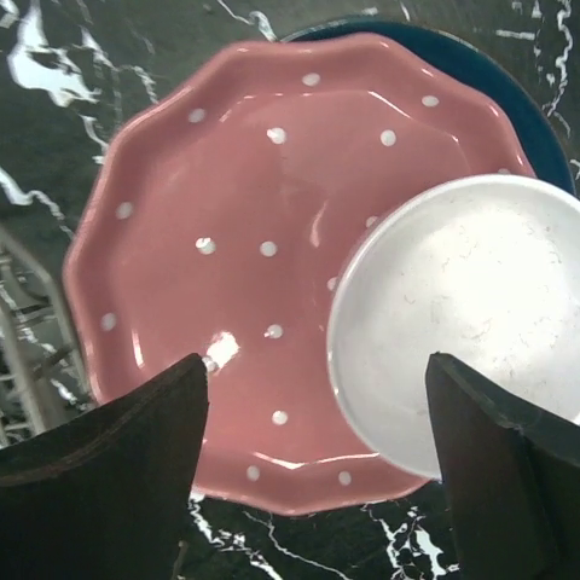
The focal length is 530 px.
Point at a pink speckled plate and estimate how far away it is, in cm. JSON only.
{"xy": [307, 133], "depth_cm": 20.1}
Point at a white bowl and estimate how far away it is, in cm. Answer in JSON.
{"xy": [485, 277], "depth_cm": 21.8}
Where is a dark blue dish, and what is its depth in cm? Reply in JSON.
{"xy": [450, 54], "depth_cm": 20.6}
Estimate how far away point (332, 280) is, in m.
0.219
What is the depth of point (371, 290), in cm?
20.6
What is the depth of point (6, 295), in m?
0.265
